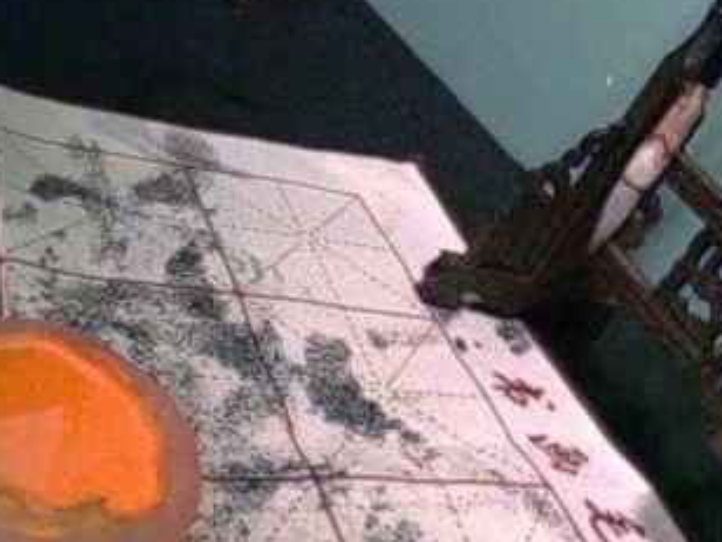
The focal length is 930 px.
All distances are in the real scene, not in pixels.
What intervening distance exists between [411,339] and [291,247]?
69 millimetres

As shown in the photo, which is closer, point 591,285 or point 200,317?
point 200,317

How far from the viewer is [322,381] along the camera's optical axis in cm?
35.5

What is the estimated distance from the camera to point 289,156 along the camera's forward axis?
50.1cm

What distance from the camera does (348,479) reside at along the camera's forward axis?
1.024 ft

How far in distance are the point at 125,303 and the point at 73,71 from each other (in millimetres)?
191

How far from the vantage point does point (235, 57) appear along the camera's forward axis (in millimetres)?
587

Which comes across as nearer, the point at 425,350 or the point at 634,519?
the point at 634,519

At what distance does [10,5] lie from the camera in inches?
20.06

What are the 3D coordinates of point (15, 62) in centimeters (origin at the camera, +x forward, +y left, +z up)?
(45.8, 17.7, 10.8)

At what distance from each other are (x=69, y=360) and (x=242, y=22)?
0.415 metres

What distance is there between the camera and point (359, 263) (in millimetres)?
440

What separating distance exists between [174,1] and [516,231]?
0.321 m

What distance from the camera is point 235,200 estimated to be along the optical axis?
0.440m

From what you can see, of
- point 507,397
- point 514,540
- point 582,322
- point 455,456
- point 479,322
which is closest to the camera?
point 514,540

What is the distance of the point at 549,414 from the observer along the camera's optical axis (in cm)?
40.2

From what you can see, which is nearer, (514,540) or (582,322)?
(514,540)

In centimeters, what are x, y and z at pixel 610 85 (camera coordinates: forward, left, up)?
(58.3, -14.4, 10.9)

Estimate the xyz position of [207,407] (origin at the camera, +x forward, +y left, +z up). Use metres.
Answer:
(0.315, 0.053, -0.047)

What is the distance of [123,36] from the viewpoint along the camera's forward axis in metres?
0.541

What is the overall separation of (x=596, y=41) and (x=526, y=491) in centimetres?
34.0

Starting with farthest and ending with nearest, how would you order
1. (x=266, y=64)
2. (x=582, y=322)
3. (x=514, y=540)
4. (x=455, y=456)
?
(x=266, y=64) > (x=582, y=322) > (x=455, y=456) > (x=514, y=540)

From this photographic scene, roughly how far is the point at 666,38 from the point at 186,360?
358 millimetres
